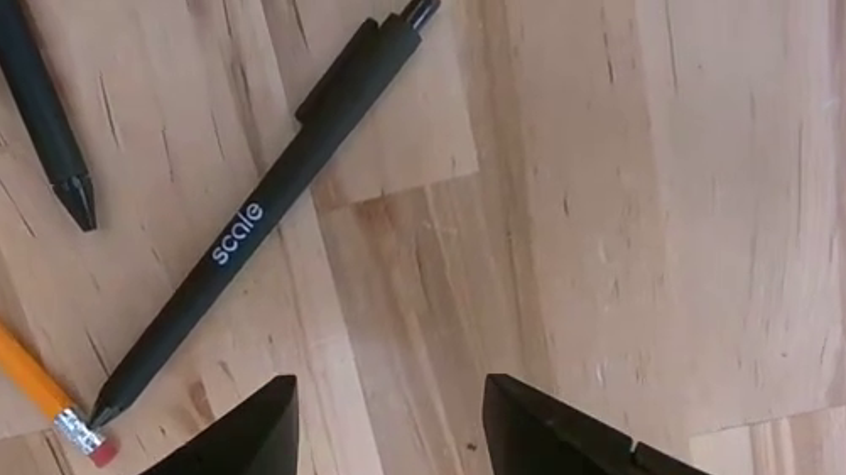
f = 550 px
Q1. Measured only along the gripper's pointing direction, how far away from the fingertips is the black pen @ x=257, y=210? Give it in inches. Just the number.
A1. 1.6

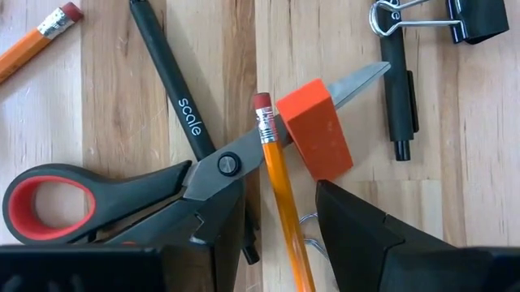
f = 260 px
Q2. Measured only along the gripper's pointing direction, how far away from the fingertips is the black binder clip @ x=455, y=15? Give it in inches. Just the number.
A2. 1.4

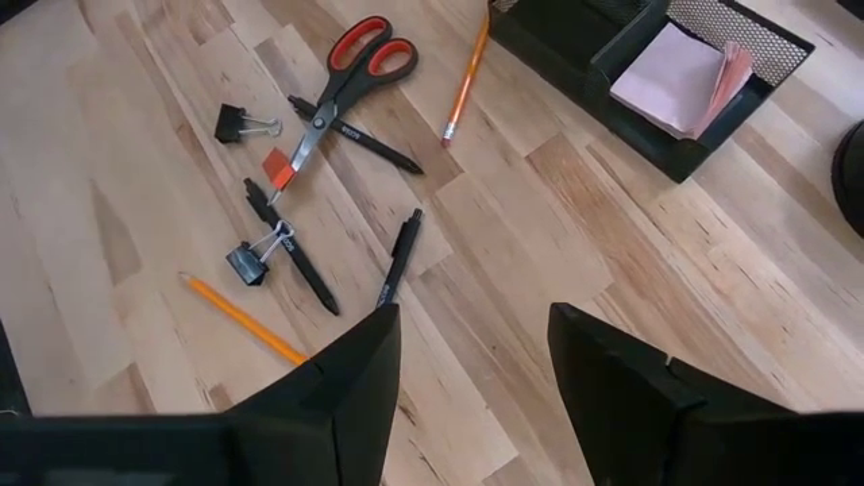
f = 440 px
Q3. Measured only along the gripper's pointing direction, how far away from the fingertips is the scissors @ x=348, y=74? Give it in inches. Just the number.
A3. 12.1

